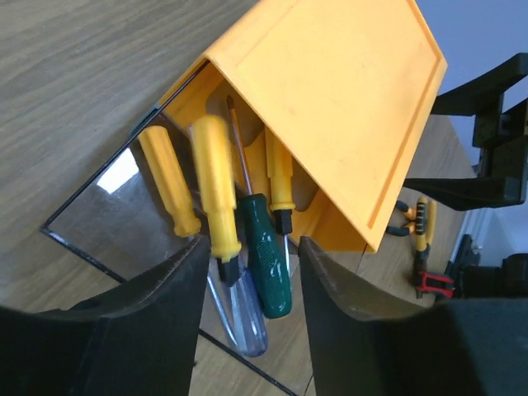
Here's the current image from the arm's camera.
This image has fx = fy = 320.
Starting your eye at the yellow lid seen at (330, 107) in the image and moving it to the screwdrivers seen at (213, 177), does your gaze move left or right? left
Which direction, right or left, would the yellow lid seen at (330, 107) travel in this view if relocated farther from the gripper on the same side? right
